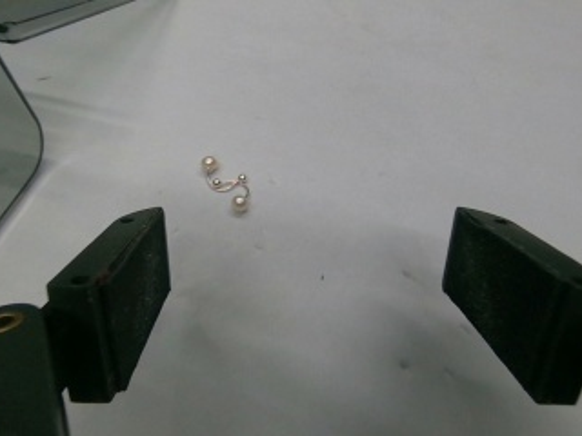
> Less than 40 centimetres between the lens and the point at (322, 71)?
Yes
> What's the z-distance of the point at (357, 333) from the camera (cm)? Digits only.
11.2
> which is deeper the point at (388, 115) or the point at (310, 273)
point at (388, 115)
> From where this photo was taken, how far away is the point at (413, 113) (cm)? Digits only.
16.2
